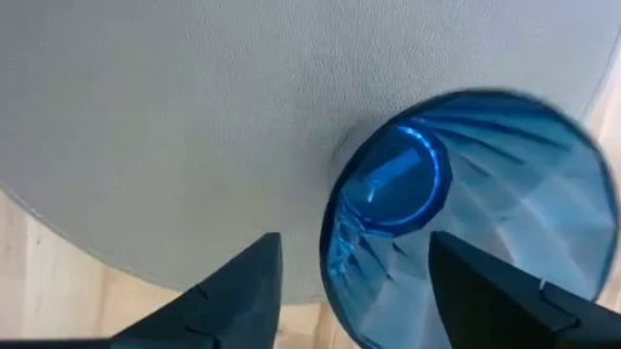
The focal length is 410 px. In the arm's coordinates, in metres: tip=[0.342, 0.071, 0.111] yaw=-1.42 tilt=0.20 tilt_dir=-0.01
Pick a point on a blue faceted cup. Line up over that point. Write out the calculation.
Blue faceted cup: at (481, 168)
Going straight down, the gripper lands at: (339, 182)
Offset right in the picture: about 0.062 m
Offset up in the picture: about 0.013 m
Picture right, in the arm's axes = (cos(yaw), sin(yaw)) = (cos(-1.42), sin(-1.42)) = (0.150, -0.989)
Picture up, in the arm's axes = (-sin(yaw), cos(yaw)) = (0.989, 0.150)
Move = offset right * picture right + offset up * picture up = 0.062 * (0.150, -0.989) + 0.013 * (0.989, 0.150) = (0.022, -0.059) m
New position = tip + move = (0.342, 0.071) + (0.022, -0.059) = (0.364, 0.012) m
Length of the move = sqrt(0.022^2 + (-0.059)^2) = 0.063 m
Lined up before moving (within 0.02 m)? 0.063 >= 0.02, so no
